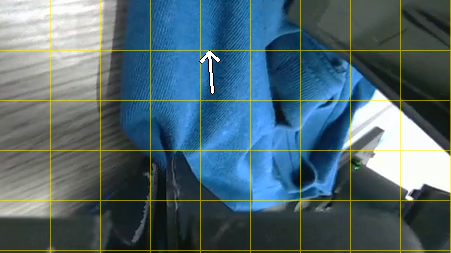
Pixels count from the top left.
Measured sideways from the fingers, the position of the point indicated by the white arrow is 16 mm right.
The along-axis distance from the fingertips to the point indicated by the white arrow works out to 13 mm.
